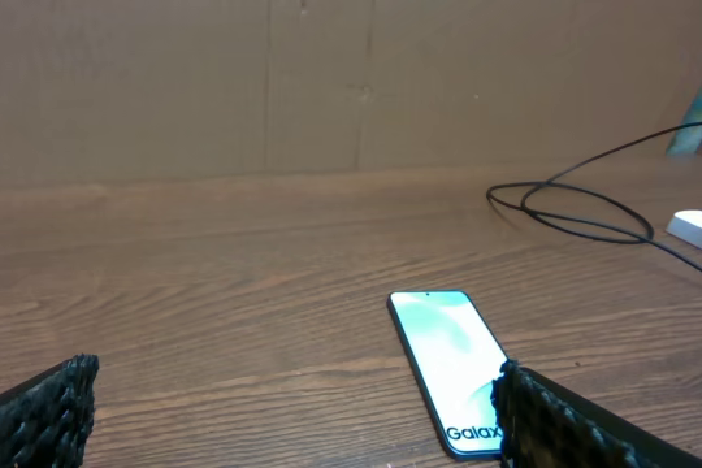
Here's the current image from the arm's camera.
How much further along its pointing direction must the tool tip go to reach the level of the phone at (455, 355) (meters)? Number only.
0.179

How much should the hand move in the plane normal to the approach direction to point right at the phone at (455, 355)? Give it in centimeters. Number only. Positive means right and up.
[+11.7, -15.3]

